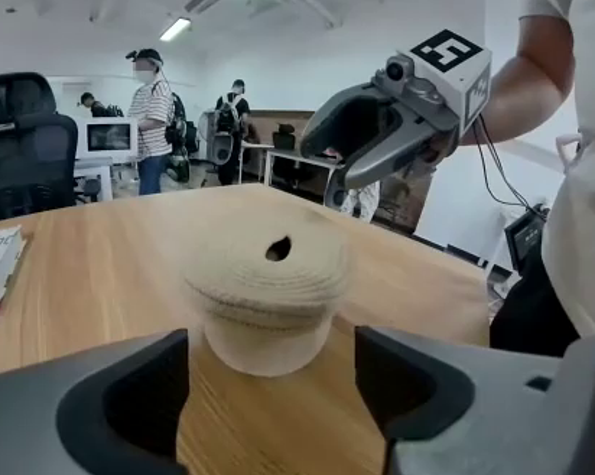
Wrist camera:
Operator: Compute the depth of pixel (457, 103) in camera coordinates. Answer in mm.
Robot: 152 mm
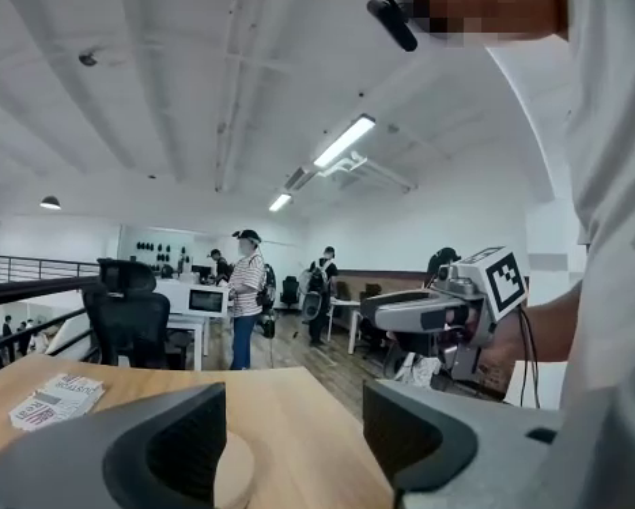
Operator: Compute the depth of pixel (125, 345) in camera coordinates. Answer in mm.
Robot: 740 mm
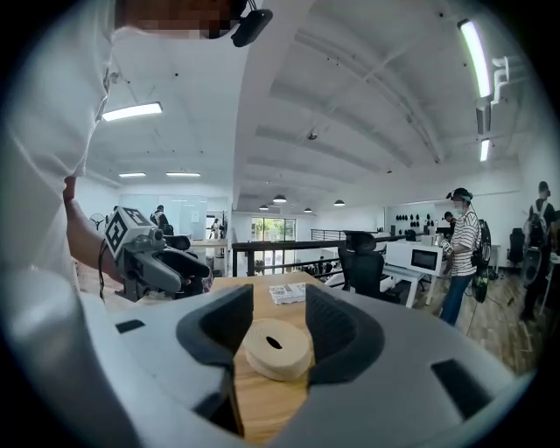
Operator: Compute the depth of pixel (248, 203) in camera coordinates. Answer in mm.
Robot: 7394 mm
